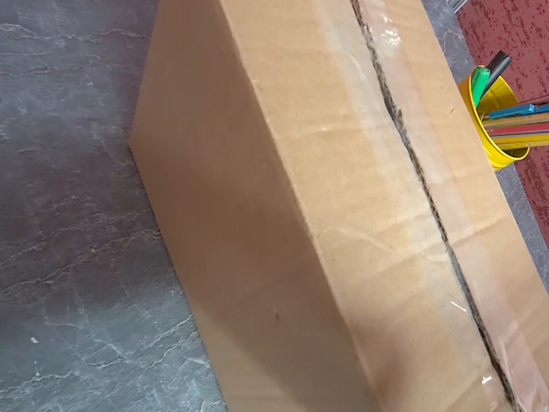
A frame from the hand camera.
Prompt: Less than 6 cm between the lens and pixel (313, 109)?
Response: no

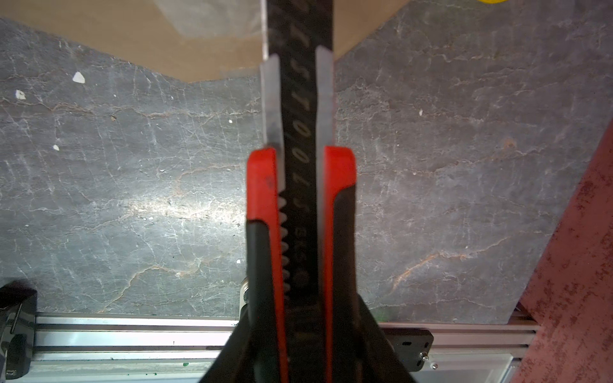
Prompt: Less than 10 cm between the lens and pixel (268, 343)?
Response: yes

